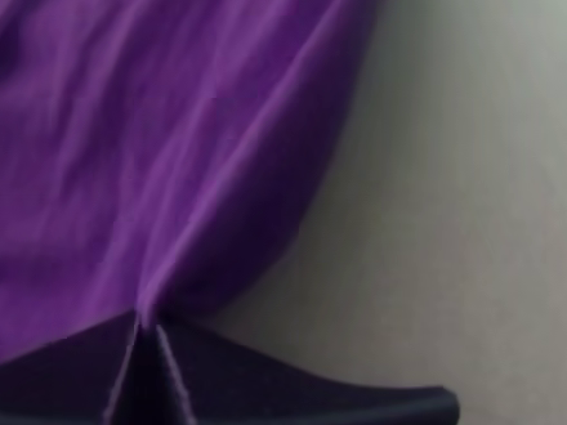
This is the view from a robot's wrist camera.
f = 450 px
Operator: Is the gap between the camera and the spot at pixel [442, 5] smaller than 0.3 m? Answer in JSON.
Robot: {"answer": true}
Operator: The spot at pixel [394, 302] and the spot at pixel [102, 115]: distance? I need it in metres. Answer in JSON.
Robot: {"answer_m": 0.118}
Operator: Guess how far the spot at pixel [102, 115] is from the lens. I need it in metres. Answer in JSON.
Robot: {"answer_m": 0.148}
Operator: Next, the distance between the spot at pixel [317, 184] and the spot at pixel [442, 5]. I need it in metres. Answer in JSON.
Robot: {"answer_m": 0.094}
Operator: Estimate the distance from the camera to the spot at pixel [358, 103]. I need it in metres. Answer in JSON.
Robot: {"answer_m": 0.153}
